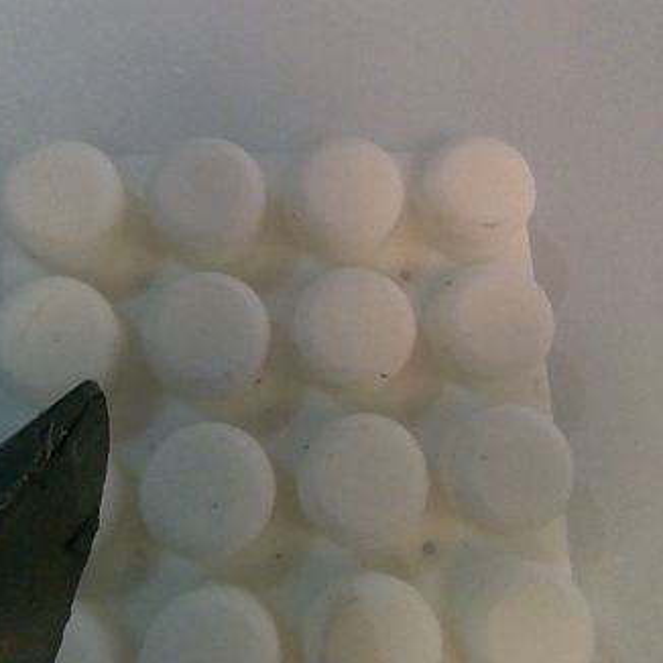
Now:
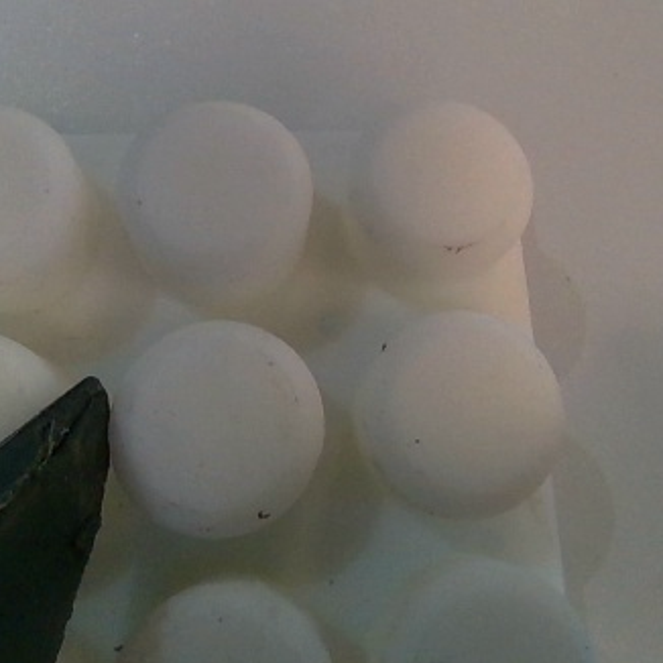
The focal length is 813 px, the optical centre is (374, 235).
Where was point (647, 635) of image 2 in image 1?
[606, 467]
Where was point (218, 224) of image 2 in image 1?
[352, 210]
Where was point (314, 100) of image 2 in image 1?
[387, 130]
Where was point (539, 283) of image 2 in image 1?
[537, 251]
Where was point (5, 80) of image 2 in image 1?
[184, 117]
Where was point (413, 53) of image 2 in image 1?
[451, 98]
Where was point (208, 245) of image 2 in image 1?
[346, 222]
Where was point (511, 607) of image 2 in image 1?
[525, 422]
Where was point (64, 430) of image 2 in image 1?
on the gripper
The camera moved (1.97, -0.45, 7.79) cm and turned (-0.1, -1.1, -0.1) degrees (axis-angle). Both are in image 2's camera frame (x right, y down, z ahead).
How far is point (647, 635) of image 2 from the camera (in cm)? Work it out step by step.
Same point in image 1: (606, 467)
Lens distortion: small
With the camera's turn undone = (606, 467) rotated by (0.1, 1.1, 0.1) degrees = (622, 467)
Shift in y = 467 - 635 = -168 px
Pixels from centre = 467 - 235 = 232 px
Depth = (focal length × move down - pixels from centre × move ahead) / shift = (813 × (-0.45) - 232 × 7.79) / (-168) = (-365.85 - 1807.28) / (-168) = -2173.13 / (-168) = 12.9 cm
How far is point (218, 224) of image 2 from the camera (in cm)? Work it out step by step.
Same point in image 1: (352, 210)
Lens distortion: small
With the camera's turn undone = (352, 210) rotated by (0.1, 1.1, 0.1) degrees = (368, 209)
Shift in x = 368 - 218 = 150 px
Pixels from centre = 368 - 374 = -6 px
Depth = (focal length × move right - pixels from centre × move ahead) / shift = (813 × 1.97 - (-6) × 7.79) / 150 = (1601.61 - (-46.74)) / 150 = 1648.35 / 150 = 11.0 cm
